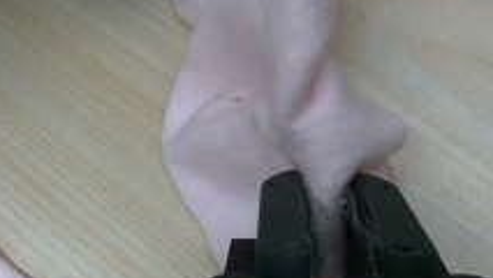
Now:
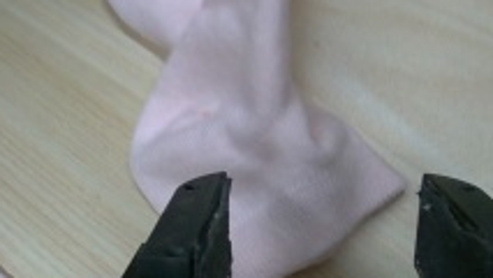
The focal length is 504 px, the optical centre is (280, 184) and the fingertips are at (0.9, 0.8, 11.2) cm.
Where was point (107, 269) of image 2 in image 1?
[129, 263]
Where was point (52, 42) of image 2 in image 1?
[62, 8]
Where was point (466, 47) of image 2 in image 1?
out of view
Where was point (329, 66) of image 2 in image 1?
[376, 40]
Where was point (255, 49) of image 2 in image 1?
[284, 32]
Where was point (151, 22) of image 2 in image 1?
out of view
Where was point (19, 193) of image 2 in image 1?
[29, 176]
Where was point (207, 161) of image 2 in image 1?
[242, 149]
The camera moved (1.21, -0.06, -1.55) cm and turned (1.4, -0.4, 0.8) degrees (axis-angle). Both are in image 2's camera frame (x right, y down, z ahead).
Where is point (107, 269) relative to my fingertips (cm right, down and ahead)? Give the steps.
Same point in image 1: (129, 263)
Lens distortion: small
Without the rotation = (129, 263) rotated by (-1.4, 0.4, -0.8) degrees = (133, 278)
Disparity in x = 133 - 107 = 26 px
Pixels from centre = 133 - 280 = -147 px
Depth = (focal length * move right - pixels from centre * move ahead) / disparity = (504 * 1.21 - (-147) * (-1.55)) / 26 = (609.84 - 227.85) / 26 = 381.99 / 26 = 14.7 cm
Right of the camera = (x - centre x) * depth / focal length = (107 - 280) * 14.7 / 504 = -5.0 cm
Down from the camera = (y - centre y) * depth / focal length = (269 - 184) * 14.7 / 504 = 2.5 cm
Offset = (right, down, depth) - fingertips = (-5.0, 2.5, 14.7) - (0.9, 0.8, 11.2) = (-5.9, 1.7, 3.5) cm
Between the fingers? no
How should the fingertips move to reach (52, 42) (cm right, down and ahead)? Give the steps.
Same point in image 1: (62, 8)
Lens distortion: small
Without the rotation = (62, 8) rotated by (-1.4, 0.4, -0.8) degrees = (66, 25)
Disparity in y = 25 - 42 = -17 px
Pixels from centre = 25 - 184 = -159 px
Depth = (focal length * move down - pixels from centre * move ahead) / disparity = (504 * (-0.06) - (-159) * (-1.55)) / (-17) = (-30.24 - 246.45) / (-17) = -276.69 / (-17) = 16.3 cm
Right of the camera = (x - centre x) * depth / focal length = (52 - 280) * 16.3 / 504 = -7.4 cm
Down from the camera = (y - centre y) * depth / focal length = (42 - 184) * 16.3 / 504 = -4.6 cm
Offset = (right, down, depth) - fingertips = (-7.4, -4.6, 16.3) - (0.9, 0.8, 11.2) = (-8.3, -5.4, 5.1) cm
Between the fingers? no
